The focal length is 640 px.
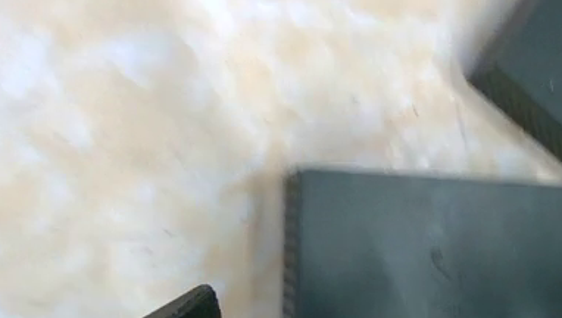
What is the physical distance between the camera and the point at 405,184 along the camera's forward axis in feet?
0.659

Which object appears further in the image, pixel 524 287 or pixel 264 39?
pixel 264 39

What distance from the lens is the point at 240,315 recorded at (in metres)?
0.213

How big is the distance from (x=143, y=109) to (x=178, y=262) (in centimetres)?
5.0

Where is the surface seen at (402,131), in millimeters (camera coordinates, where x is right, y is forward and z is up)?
(44, 229, 10)

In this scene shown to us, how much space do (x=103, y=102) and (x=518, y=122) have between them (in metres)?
0.145

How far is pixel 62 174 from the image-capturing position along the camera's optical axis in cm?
21.0

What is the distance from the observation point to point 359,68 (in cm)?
22.9

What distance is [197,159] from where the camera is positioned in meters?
0.217

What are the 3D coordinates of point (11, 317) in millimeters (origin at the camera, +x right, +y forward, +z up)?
(-79, 203, -48)

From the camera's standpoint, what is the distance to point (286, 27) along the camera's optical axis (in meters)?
0.226

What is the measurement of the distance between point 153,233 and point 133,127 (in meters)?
0.034

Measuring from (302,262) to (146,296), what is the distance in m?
0.052

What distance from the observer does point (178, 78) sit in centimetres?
21.9

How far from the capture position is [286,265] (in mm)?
212

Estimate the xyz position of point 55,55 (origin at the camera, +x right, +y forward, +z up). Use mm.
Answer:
(-67, 214, 31)

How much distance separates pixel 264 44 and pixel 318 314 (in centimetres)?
9.3

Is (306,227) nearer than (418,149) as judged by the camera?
Yes

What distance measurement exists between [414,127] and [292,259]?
0.229ft

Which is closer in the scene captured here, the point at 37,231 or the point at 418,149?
the point at 37,231

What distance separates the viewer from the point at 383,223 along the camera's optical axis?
19.8cm
